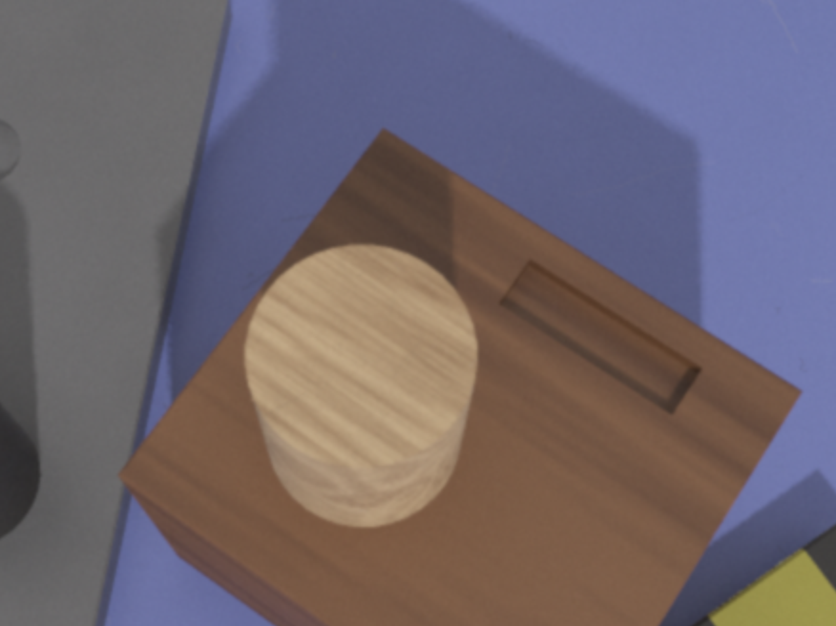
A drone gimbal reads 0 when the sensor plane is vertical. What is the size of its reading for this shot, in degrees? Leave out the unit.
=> 71
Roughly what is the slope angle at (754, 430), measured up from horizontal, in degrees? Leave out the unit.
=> 0
